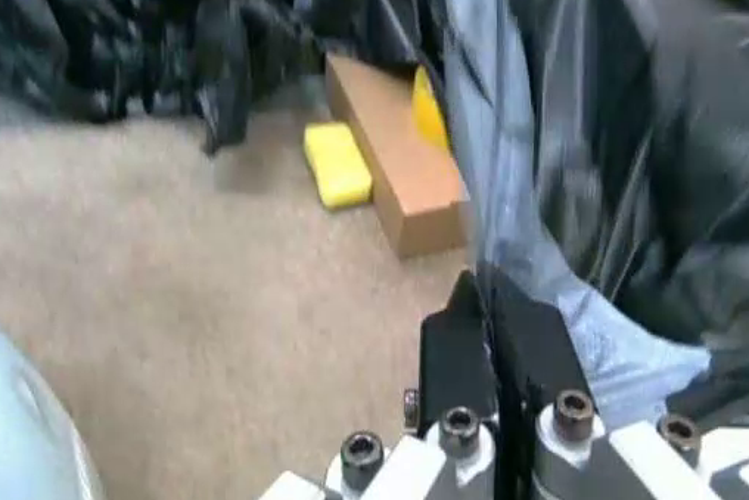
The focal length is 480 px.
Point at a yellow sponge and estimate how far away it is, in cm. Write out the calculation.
Position in the image: (338, 168)
Edge pixels: (312, 172), (362, 155)
Size in pixels = sqrt((362 - 312)**2 + (172 - 155)**2) = 53 px
Real size ~ 7.0 cm
Depth = focal length * real size / size in pixels = 480 * 7.0 / 53 = 63.4 cm
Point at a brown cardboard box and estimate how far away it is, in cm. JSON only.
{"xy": [400, 155], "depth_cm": 64.2}
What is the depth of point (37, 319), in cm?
45.8
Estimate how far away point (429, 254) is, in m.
0.646
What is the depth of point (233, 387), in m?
0.470
